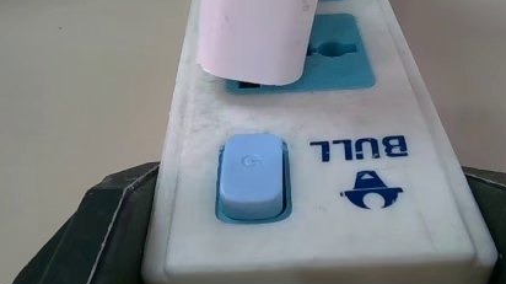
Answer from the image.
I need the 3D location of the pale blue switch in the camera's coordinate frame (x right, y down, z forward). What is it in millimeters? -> (-2, 4, 83)
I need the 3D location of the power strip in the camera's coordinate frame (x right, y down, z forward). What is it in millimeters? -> (16, 16, 72)
